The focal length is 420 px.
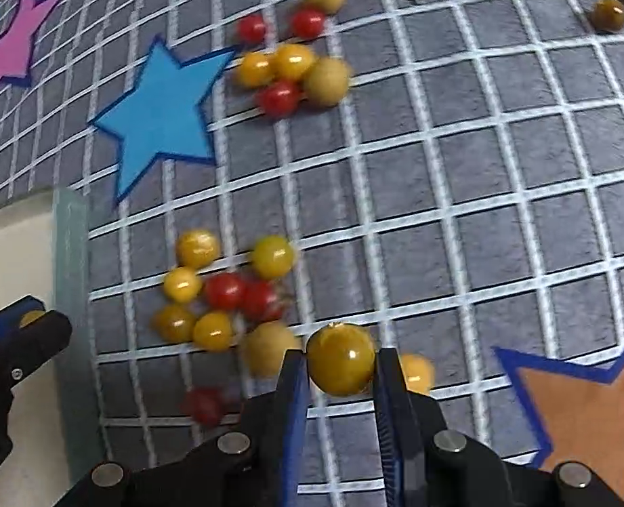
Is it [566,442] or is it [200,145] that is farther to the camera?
[200,145]

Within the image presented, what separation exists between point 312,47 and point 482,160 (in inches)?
4.84

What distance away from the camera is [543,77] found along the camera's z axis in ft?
0.62

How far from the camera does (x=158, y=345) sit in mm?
236

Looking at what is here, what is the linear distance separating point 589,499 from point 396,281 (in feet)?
0.50

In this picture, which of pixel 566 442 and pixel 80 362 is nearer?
pixel 566 442

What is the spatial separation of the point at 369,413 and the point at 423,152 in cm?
13.4

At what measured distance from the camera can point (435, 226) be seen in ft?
0.65

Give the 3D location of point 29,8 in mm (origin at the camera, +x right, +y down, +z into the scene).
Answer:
(-373, -316, 378)

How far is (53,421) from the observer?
0.836 feet

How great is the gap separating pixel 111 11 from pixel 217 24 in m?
0.14

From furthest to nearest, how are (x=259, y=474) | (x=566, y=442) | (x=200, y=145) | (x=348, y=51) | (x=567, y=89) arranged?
(x=200, y=145), (x=348, y=51), (x=567, y=89), (x=566, y=442), (x=259, y=474)

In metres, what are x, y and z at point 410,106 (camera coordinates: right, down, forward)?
(0.052, -0.079, 0.209)

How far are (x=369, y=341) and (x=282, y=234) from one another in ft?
0.38

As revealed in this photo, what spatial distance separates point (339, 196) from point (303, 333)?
0.07 metres

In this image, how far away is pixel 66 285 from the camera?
0.788 ft

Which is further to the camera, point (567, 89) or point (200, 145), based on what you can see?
point (200, 145)

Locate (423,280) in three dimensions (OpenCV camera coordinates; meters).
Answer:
(0.054, 0.013, 0.195)

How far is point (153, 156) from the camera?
258 mm

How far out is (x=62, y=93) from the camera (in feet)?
1.01

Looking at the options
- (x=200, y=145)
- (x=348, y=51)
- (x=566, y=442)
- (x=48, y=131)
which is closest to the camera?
(x=566, y=442)

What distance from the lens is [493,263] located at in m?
0.19

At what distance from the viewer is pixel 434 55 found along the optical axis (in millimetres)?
209
